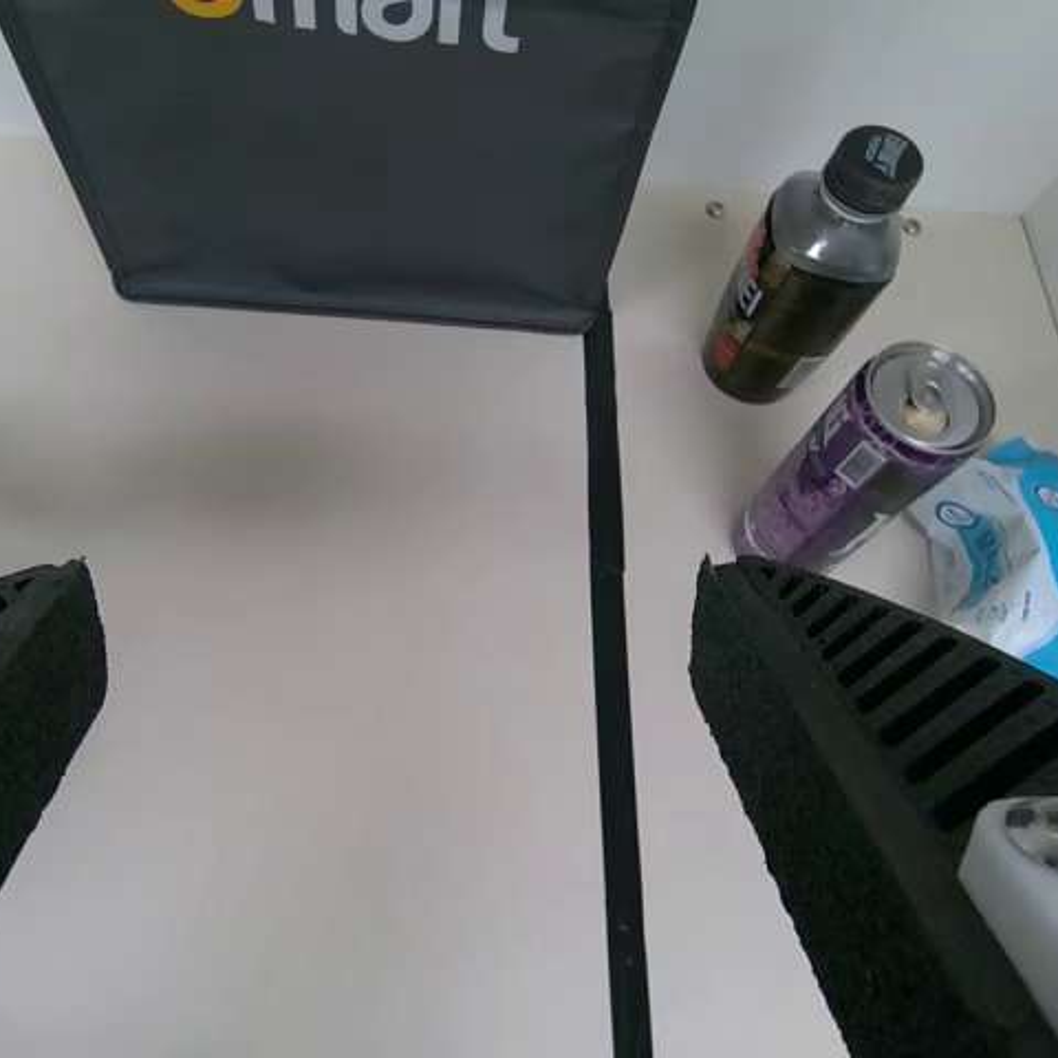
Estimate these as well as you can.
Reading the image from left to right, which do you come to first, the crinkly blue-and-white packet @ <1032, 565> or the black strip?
the black strip
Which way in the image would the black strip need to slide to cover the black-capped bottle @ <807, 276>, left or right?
right
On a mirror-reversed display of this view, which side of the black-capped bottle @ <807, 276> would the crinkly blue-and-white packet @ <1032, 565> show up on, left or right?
left
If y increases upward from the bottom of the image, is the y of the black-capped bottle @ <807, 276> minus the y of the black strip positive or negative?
positive
